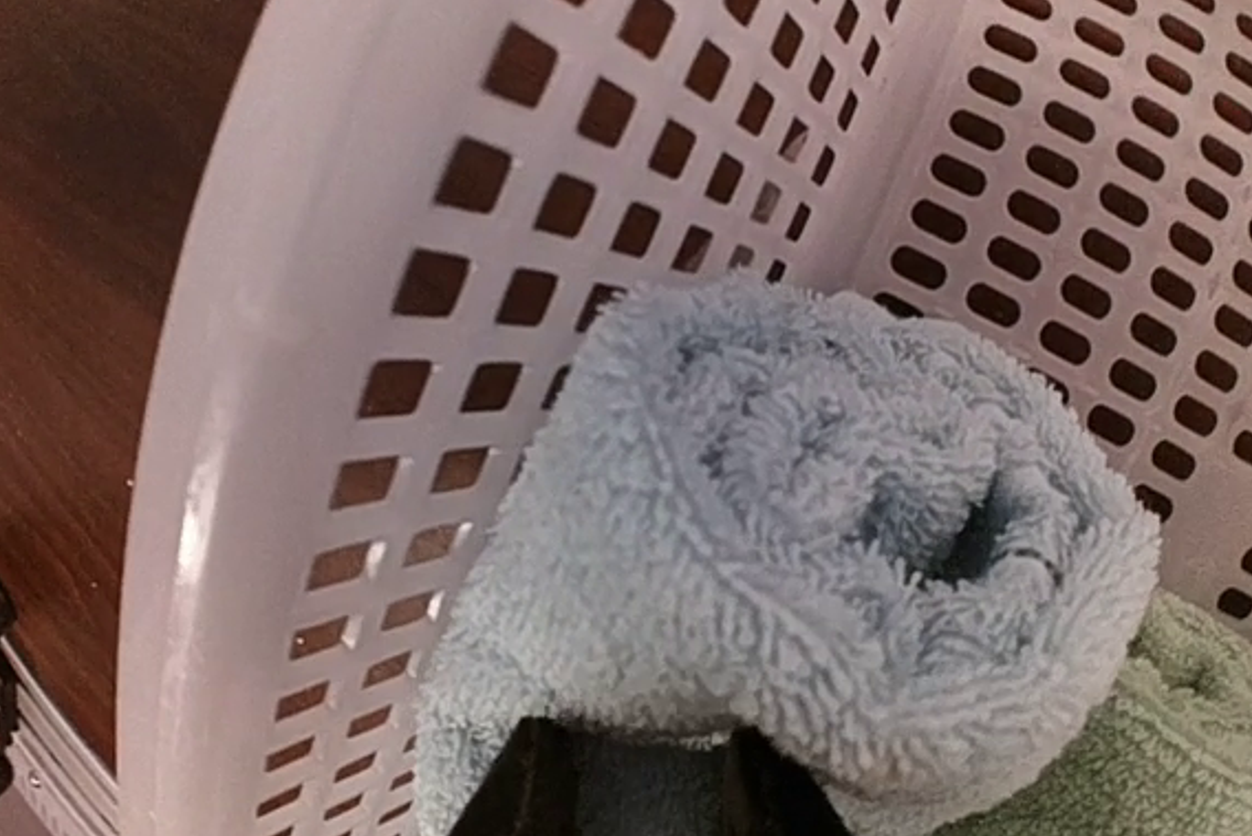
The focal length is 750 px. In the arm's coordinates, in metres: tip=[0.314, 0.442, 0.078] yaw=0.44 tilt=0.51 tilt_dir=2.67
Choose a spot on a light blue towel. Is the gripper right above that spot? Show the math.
Light blue towel: pixel (807, 519)
Where the gripper would land: (647, 740)
Error right in the image ≈ 0.021 m
Error up in the image ≈ 0.035 m
Image right, in the arm's axes = (cos(yaw), sin(yaw)) = (cos(0.44), sin(0.44)) = (0.905, 0.426)
Image up, in the arm's axes = (-sin(yaw), cos(yaw)) = (-0.426, 0.905)
Move = error right * image right + error up * image up = 0.021 * (0.905, 0.426) + 0.035 * (-0.426, 0.905) = (0.004, 0.041) m
Goal = tip + move = (0.314, 0.442) + (0.004, 0.041) = (0.318, 0.483) m
Distance to move = sqrt(0.004^2 + 0.041^2) = 0.041 m
Lined up (within 0.02 m)? 0.041 >= 0.02, so no
